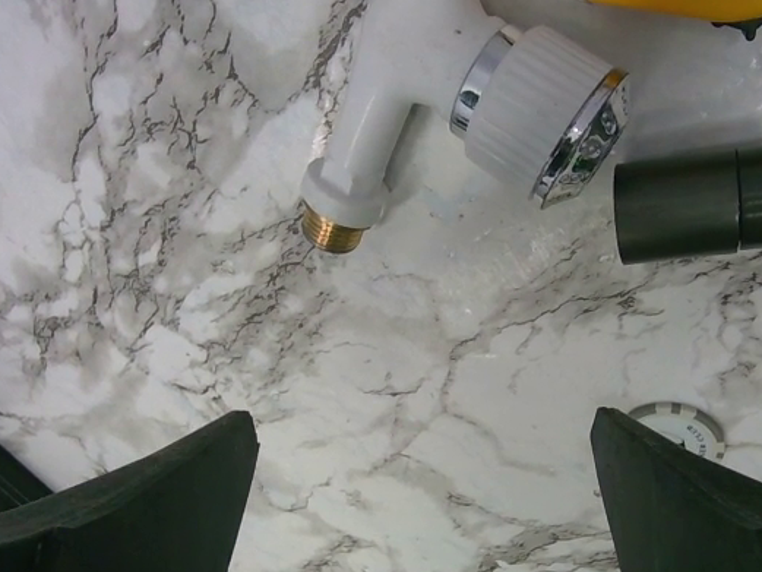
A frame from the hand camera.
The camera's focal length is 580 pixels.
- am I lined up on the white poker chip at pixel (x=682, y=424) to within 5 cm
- no
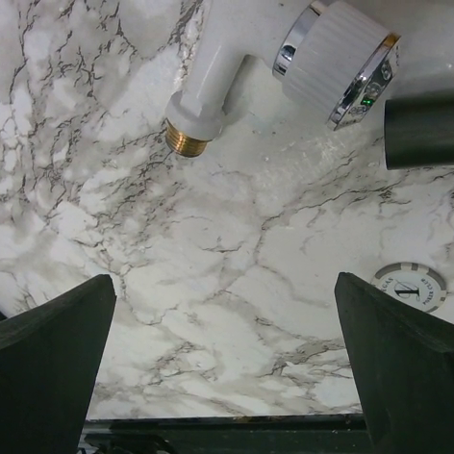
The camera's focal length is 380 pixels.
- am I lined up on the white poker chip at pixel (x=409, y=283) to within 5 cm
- no
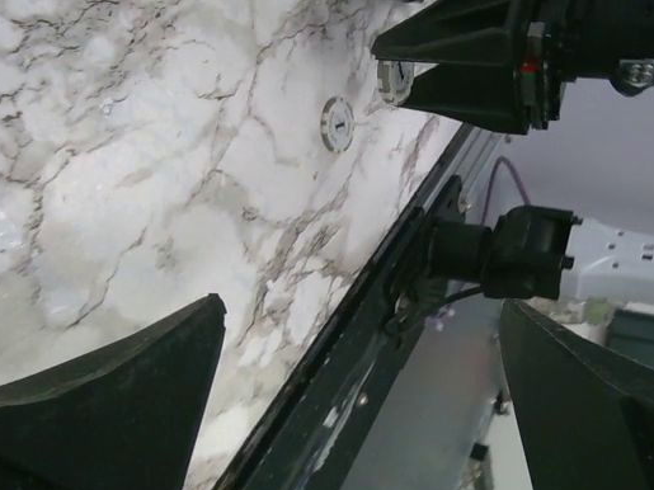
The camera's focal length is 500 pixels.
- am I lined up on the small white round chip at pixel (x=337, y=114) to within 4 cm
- no
